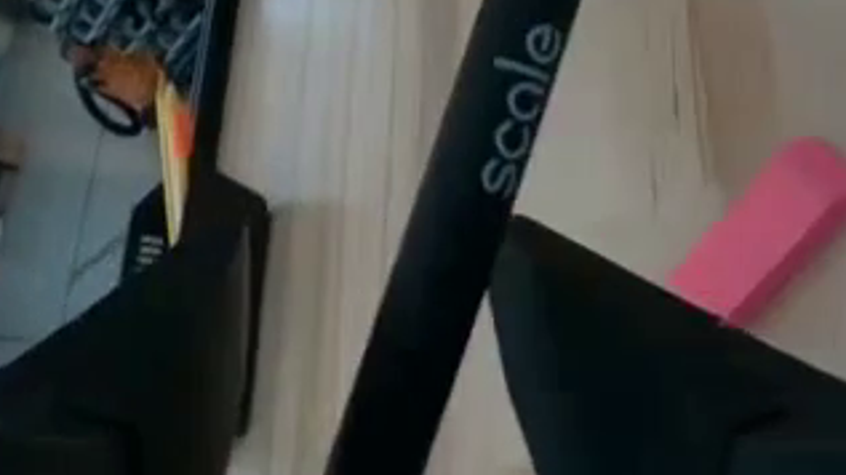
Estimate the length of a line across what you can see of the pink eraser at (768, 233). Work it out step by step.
Actual size ≈ 2.1 cm
Edge pixels: (735, 204), (805, 265)
Size in pixels = √((805 - 735)² + (265 - 204)²) = 93 px
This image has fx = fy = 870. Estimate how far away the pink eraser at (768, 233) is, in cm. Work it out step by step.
Depth = focal length · actual size / size in pixels = 870 · 2.1 / 93 = 19.6 cm
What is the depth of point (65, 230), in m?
4.432
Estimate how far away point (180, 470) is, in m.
0.070
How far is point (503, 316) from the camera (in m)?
0.101
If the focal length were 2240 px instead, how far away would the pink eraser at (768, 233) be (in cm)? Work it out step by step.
Depth = focal length · actual size / size in pixels = 2240 · 2.1 / 93 = 50.6 cm
